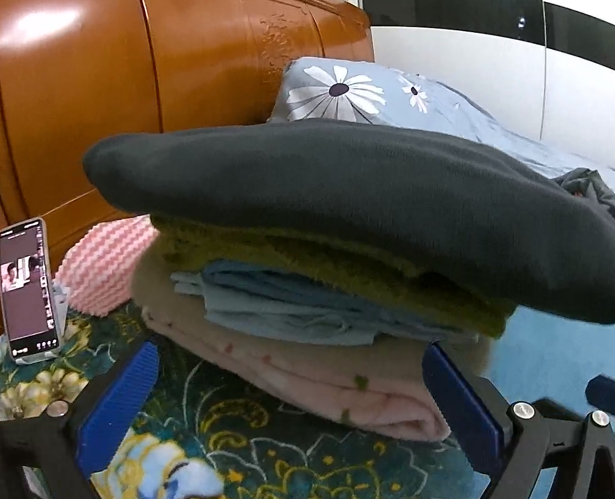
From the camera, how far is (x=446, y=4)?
1.217m

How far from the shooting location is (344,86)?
1.799ft

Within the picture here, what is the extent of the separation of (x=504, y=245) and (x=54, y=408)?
0.597 feet

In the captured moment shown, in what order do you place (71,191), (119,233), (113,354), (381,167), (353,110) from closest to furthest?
(381,167), (113,354), (71,191), (119,233), (353,110)

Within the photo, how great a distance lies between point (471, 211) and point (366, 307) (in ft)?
0.332

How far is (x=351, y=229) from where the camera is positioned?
6.00 inches

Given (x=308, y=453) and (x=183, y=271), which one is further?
(x=183, y=271)

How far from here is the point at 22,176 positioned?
0.295 metres

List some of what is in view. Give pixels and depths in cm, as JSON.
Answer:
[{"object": "teal patterned bedspread", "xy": [282, 479], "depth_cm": 18.6}, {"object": "orange wooden headboard", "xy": [100, 89], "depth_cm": 35.6}, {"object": "dark grey fleece garment", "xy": [359, 203], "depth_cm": 14.8}, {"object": "phone", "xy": [26, 292], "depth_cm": 26.1}, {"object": "pink-and-white wavy cloth", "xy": [104, 265], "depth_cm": 39.3}]

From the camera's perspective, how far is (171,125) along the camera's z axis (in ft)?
1.617

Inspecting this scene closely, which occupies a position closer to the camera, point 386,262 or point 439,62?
point 386,262

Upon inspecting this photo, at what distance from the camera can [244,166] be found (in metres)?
0.171

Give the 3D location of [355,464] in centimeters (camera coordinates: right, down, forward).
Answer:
(3.8, 15.8, 19.5)

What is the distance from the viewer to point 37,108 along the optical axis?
0.279 meters

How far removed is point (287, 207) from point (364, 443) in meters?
0.186

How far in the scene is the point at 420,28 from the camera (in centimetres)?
137.1

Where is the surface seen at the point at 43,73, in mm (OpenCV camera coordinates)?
(-347, -236, 268)

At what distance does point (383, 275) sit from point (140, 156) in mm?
181
